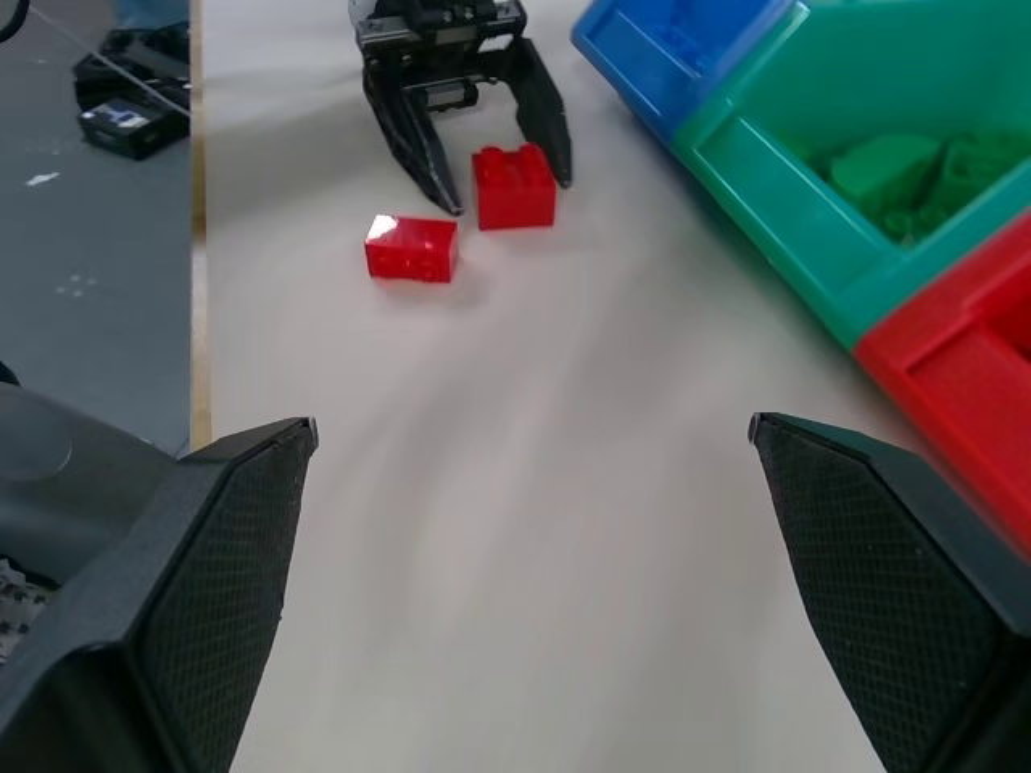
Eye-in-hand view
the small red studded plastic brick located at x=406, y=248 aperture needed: 0.022 metres
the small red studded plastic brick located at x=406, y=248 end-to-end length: 0.034 metres
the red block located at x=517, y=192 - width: 0.031 metres
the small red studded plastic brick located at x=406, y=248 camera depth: 0.233 metres
